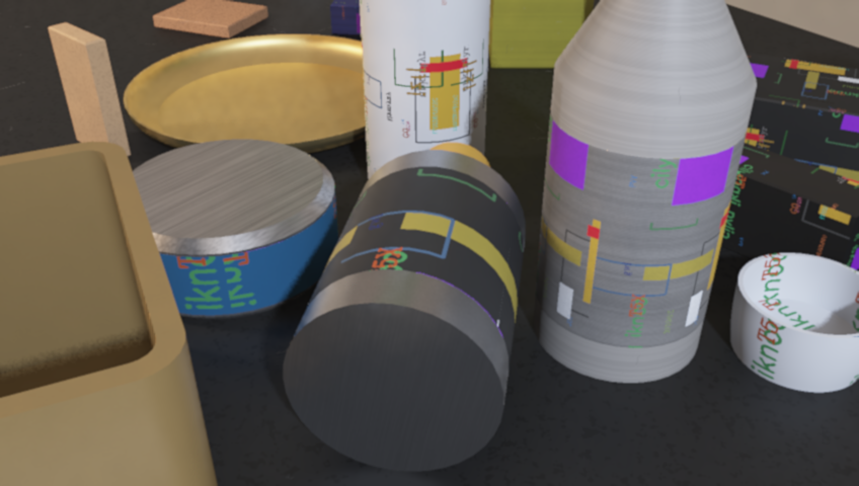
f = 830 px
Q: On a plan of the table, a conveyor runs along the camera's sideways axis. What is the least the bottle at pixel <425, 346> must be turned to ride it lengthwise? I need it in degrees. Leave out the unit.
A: 81
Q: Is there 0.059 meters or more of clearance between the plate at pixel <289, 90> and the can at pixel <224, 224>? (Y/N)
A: N
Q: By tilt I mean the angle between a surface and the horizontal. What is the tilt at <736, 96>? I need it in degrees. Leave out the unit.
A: 61
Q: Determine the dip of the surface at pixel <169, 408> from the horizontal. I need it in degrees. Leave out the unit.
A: 90
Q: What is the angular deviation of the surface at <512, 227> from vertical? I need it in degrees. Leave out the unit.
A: 29
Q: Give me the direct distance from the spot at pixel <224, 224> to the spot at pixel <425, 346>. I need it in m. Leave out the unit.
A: 0.109
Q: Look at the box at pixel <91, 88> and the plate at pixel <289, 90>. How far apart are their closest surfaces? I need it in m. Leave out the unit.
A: 0.008
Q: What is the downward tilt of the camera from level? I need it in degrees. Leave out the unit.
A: 33
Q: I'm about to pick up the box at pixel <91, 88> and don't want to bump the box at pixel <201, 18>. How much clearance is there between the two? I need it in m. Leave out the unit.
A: 0.153
